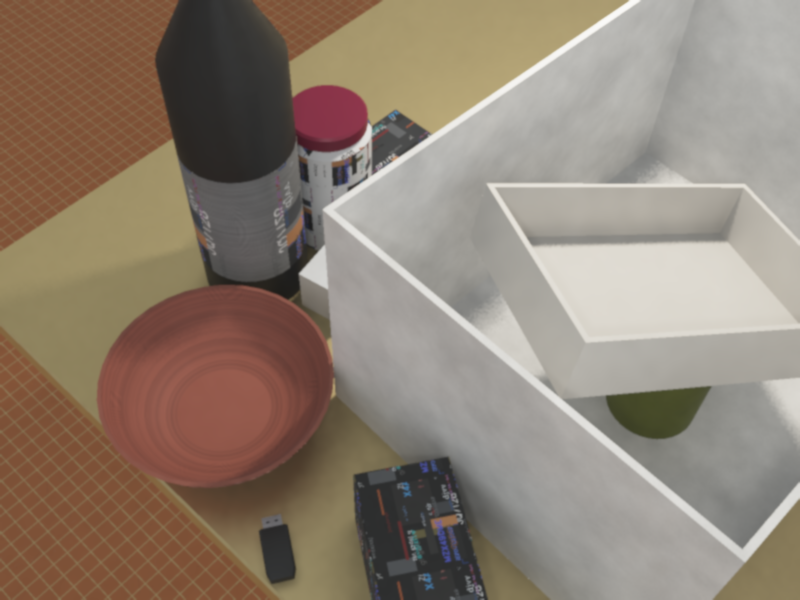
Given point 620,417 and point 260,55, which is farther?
point 620,417

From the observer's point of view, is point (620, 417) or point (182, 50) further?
point (620, 417)

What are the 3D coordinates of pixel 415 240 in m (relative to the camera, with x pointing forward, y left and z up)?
(0.663, -0.011, 0.042)

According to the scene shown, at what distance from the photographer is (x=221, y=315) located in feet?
2.450

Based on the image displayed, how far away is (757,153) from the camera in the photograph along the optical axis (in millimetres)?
801

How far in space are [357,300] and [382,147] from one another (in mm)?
296

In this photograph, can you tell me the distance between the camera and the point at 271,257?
0.735 m

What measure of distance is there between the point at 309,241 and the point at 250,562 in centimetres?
28.3

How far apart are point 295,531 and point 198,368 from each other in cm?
15.9

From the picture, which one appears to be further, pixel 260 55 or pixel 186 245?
pixel 186 245

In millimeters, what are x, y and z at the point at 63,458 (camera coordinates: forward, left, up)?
(1562, 564, -265)

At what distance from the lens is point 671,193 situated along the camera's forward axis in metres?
0.688

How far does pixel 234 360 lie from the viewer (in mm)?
749

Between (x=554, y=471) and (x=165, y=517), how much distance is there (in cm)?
111.0

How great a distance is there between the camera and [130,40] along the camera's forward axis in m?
2.198

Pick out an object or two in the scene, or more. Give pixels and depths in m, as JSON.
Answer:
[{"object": "tray", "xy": [645, 283], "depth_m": 0.659}, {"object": "plug", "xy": [277, 550], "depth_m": 0.653}]

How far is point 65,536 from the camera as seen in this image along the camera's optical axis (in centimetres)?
148.2

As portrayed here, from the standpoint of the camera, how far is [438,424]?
0.616 metres
